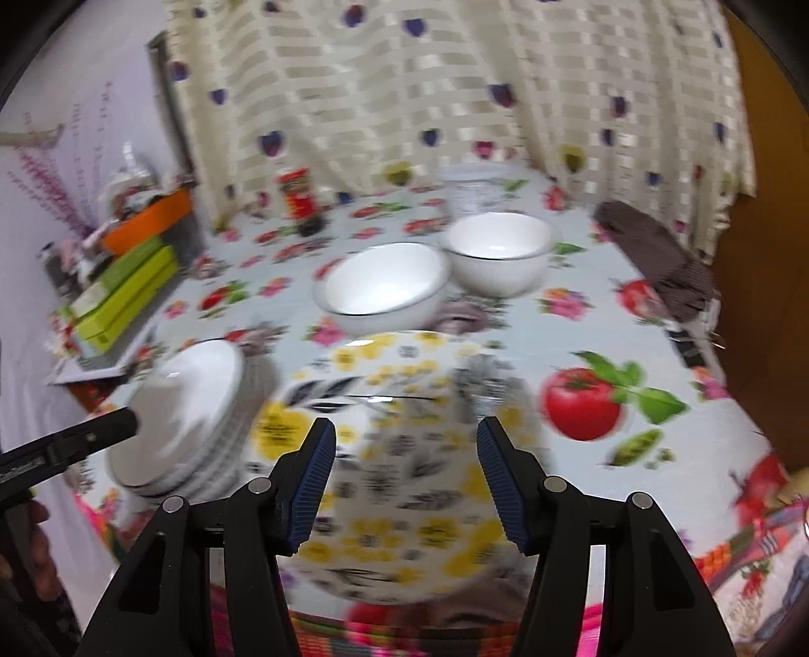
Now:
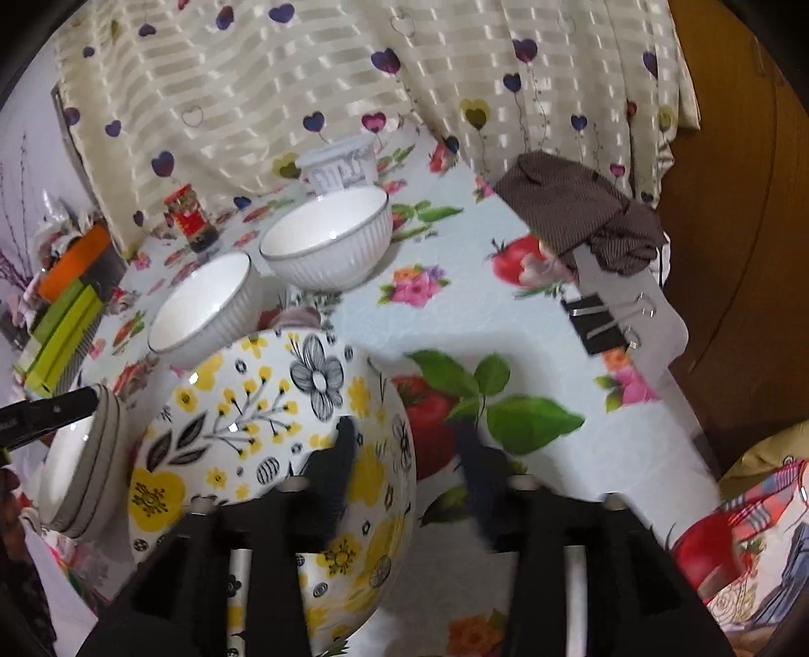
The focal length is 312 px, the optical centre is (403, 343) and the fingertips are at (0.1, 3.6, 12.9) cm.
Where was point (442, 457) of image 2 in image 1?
[607, 424]
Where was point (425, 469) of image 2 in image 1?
[596, 432]
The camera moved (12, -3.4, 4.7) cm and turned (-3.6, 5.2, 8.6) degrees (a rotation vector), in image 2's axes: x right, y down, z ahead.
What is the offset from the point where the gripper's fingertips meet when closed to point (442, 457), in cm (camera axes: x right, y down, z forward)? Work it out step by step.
In image 1: (607, 424)
Lens distortion: too large to triangulate
Depth by eye ≈ 15.1 cm
Right of the camera ≈ 2.0 cm
Down from the camera ≈ 5.8 cm
Offset = (right, down, depth) - fingertips = (2.0, 5.8, 15.1) - (0.1, 3.6, 12.9) = (1.9, 2.2, 2.2) cm
Between the fingers? no
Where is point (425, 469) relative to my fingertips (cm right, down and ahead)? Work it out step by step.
In image 1: (596, 432)
Lens distortion: too large to triangulate
Depth by eye ≈ 14.9 cm
Right of the camera ≈ 1.1 cm
Down from the camera ≈ 6.4 cm
Offset = (right, down, depth) - fingertips = (1.1, 6.4, 14.9) - (0.1, 3.6, 12.9) = (1.0, 2.8, 2.0) cm
Between the fingers? no
